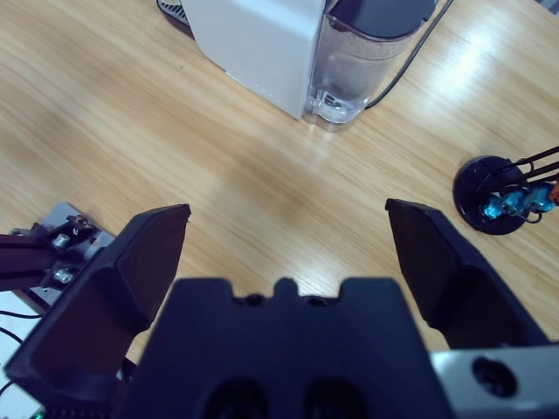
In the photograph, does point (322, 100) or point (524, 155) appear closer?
point (322, 100)

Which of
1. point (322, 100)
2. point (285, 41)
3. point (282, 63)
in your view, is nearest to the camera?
point (285, 41)

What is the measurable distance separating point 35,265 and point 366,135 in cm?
42.0

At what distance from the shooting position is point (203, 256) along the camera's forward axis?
0.336 meters

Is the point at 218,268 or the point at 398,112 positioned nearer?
the point at 218,268

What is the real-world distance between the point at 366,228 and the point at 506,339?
0.962 feet

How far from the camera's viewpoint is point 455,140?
14.49 inches

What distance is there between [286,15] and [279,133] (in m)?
0.151

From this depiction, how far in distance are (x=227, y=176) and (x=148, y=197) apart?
0.108 meters

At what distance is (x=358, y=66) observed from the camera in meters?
0.232

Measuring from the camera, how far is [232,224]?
34.3cm

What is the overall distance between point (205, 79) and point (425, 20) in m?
0.281

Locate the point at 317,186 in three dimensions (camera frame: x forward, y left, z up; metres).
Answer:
(0.353, -0.042, 0.047)

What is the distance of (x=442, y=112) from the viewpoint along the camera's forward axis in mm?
373

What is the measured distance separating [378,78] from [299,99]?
3.80 inches

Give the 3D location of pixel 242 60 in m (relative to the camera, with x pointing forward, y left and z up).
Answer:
(0.317, 0.054, 0.196)

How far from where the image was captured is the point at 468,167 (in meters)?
0.354

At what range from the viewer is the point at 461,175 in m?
0.353

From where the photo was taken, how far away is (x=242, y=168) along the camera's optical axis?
0.353 metres

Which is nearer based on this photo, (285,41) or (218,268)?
(285,41)

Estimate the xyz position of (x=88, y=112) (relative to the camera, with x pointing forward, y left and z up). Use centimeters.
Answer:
(35.4, 27.3, 15.0)

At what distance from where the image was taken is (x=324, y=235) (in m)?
0.345

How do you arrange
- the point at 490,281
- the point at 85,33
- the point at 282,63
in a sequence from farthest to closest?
the point at 85,33 → the point at 282,63 → the point at 490,281
